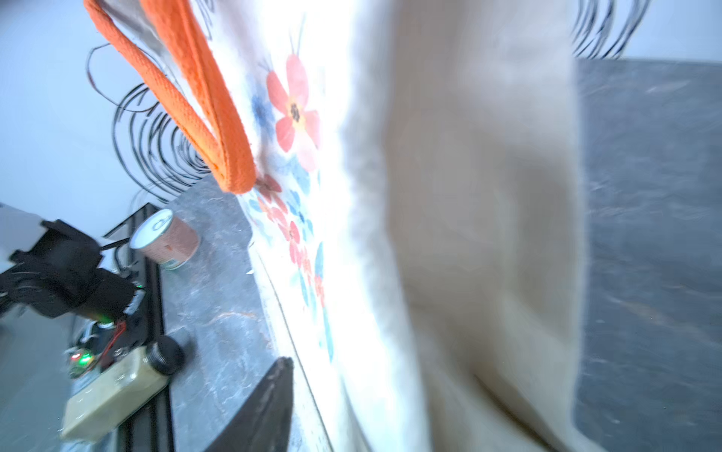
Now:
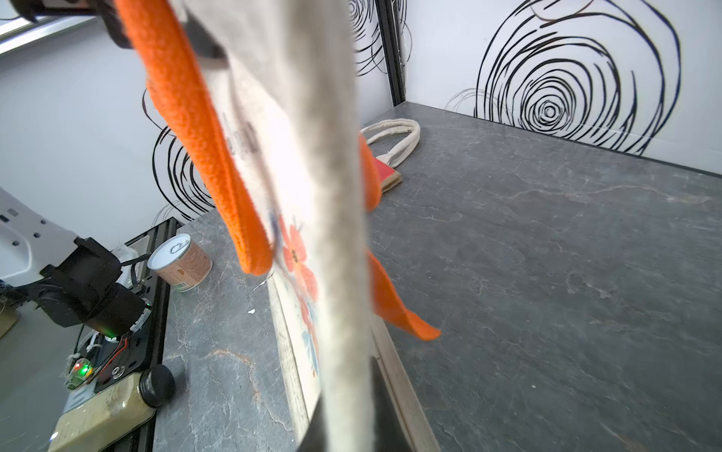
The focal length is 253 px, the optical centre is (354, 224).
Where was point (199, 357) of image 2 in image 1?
[203, 323]
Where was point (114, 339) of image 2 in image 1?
[110, 325]
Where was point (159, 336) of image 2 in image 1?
[158, 313]
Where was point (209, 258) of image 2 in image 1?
[196, 232]
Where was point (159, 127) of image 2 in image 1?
[114, 102]
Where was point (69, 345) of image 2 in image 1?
[62, 343]
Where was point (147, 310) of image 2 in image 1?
[139, 291]
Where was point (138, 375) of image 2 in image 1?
[143, 348]
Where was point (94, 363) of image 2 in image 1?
[94, 351]
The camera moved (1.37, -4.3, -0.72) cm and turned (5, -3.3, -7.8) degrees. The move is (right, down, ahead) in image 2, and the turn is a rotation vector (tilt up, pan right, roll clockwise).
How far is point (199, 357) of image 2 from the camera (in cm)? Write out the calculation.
In image 1: (203, 323)
Lens distortion: small, but non-square pixels can throw off triangulation
Depth by eye ~ 34.3 cm
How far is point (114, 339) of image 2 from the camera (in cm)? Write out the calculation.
In image 1: (110, 325)
Lens distortion: small, but non-square pixels can throw off triangulation
Depth by eye ~ 38.7 cm
